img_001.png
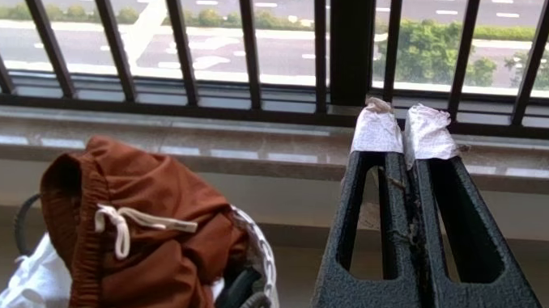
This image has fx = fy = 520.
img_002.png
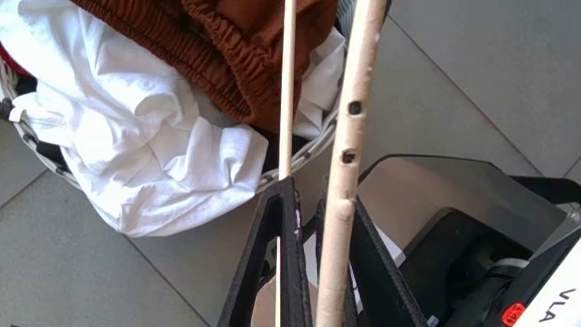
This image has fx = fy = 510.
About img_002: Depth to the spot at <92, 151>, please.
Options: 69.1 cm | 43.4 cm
43.4 cm
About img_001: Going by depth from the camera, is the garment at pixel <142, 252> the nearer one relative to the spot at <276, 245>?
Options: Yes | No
Yes
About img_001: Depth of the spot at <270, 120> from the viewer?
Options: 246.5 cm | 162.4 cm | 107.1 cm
107.1 cm
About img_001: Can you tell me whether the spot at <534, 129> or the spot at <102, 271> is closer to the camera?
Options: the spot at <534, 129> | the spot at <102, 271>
the spot at <102, 271>
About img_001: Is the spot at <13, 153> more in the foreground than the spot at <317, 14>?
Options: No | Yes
No
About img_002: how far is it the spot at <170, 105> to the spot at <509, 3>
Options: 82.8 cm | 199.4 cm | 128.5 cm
82.8 cm
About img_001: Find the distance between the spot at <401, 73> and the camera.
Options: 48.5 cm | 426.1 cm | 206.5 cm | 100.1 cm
100.1 cm
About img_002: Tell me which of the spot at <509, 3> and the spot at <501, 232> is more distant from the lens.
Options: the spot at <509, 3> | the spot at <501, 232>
the spot at <509, 3>
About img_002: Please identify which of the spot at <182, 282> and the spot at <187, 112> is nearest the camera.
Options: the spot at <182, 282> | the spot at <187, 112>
the spot at <187, 112>
